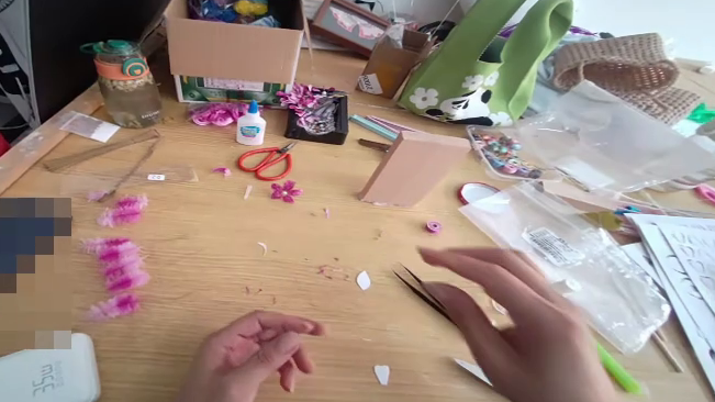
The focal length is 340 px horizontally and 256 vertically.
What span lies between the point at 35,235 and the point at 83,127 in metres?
0.216

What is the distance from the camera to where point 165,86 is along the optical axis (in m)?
0.539

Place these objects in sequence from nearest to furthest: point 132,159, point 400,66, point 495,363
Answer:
point 495,363
point 132,159
point 400,66

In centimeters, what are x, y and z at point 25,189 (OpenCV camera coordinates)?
(-40.1, -1.6, 34.8)

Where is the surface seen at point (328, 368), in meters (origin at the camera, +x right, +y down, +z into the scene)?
(-0.031, 0.201, 0.339)

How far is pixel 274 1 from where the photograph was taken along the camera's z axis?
54.6cm

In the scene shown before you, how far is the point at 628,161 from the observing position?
69.7 centimetres

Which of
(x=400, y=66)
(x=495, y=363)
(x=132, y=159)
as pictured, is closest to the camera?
(x=495, y=363)

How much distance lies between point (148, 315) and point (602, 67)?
1.013m

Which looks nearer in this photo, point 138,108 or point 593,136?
point 138,108

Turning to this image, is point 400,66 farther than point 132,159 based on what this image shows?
Yes

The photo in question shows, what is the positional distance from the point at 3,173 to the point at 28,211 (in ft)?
0.326

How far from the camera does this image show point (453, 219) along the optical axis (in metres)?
0.512

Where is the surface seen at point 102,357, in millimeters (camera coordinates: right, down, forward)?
(-224, 182, 284)

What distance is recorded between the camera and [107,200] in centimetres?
37.8

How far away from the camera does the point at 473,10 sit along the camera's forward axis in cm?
46.3

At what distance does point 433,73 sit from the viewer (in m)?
0.562

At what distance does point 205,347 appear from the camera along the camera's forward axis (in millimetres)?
263

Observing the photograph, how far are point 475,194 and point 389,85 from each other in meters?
0.328

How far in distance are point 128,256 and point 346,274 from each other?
0.238 m

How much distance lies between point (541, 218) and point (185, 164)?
50.7cm

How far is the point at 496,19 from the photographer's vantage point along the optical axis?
0.456 m
